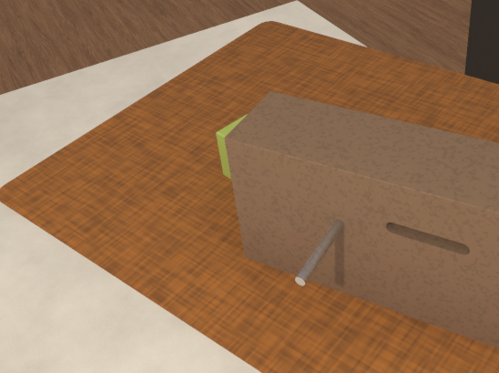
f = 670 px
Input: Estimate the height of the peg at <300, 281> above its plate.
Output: 5.3 centimetres
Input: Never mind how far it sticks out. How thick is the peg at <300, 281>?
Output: 0.7 centimetres
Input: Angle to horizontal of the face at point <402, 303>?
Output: 90°
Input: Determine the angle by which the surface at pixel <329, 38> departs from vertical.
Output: 87°
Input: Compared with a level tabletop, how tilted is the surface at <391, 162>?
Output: 0°
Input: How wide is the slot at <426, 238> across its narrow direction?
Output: 0.9 centimetres
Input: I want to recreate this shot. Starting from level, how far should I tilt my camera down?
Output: 40°
